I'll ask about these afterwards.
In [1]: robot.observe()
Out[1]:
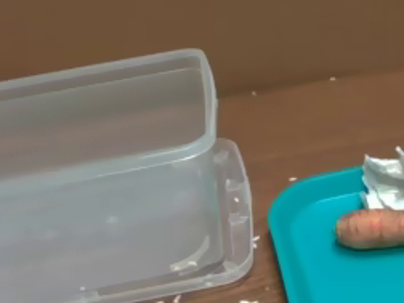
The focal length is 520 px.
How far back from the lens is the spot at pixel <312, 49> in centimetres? about 58.8 cm
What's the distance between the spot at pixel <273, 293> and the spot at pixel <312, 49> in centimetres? about 34.3 cm
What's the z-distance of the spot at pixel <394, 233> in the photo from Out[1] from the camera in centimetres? about 32.2 cm
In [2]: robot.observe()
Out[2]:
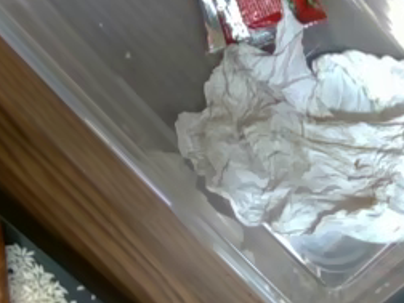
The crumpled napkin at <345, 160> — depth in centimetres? about 28.5 cm
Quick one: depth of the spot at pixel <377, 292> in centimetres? about 32.5 cm
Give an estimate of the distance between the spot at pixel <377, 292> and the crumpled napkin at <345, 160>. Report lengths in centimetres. about 10.0 cm
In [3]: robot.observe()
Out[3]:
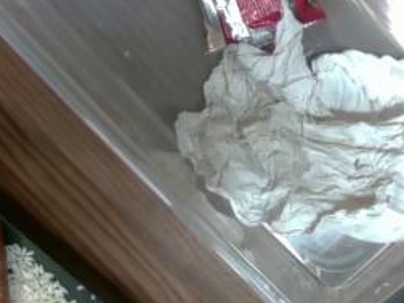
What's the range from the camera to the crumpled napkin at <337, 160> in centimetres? about 28.5 cm
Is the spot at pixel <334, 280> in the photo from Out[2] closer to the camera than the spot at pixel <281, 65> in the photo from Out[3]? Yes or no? no
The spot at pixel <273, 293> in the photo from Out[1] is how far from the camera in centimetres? about 32.8 cm
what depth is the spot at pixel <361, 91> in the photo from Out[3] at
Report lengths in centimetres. about 29.7 cm
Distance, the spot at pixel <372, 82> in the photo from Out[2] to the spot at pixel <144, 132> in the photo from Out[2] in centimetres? about 13.7 cm
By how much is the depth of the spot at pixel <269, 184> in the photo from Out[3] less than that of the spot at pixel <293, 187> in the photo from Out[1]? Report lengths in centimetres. 11.0 cm
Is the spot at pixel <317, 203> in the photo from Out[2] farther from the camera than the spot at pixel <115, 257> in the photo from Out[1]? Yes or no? no
